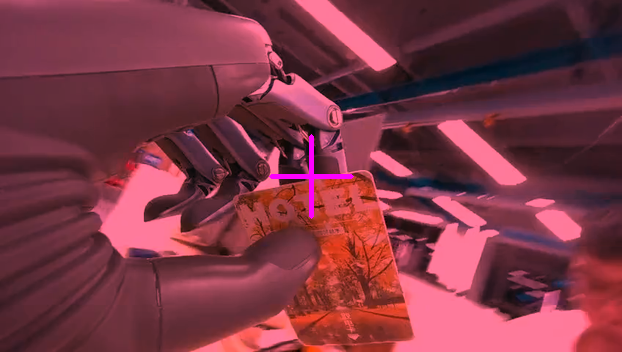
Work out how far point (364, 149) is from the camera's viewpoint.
607mm
